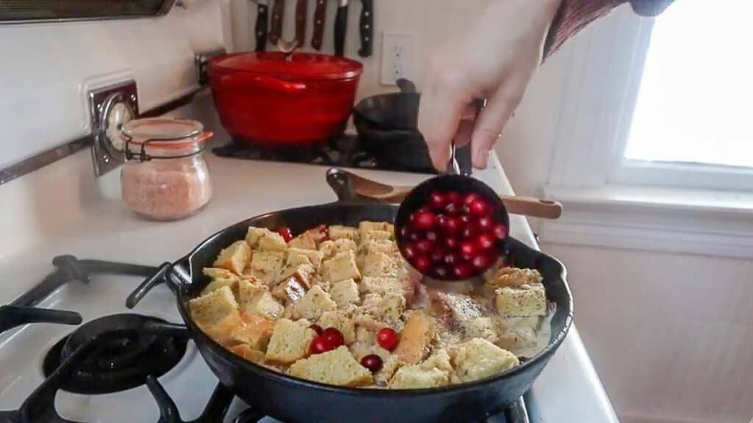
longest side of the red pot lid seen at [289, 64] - 26 cm.
